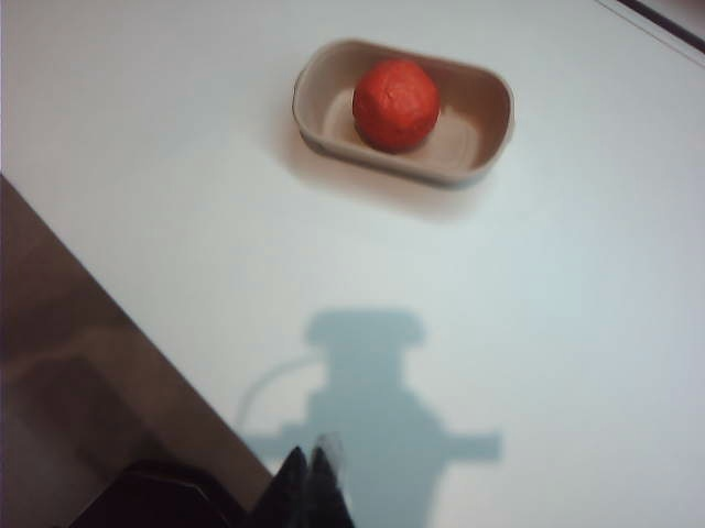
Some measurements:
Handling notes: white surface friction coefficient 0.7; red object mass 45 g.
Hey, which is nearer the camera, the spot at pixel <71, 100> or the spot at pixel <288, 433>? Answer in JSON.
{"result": "spot at pixel <288, 433>"}
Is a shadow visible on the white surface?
Yes, a shadow is visible on the white surface.
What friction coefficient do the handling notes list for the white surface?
0.7
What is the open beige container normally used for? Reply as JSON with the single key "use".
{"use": "holding food"}
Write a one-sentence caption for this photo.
A red ball-shaped object rests in a beige container on a white surface, with a gripper's shadow nearby.
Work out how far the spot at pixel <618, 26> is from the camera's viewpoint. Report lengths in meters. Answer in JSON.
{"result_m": 0.499}
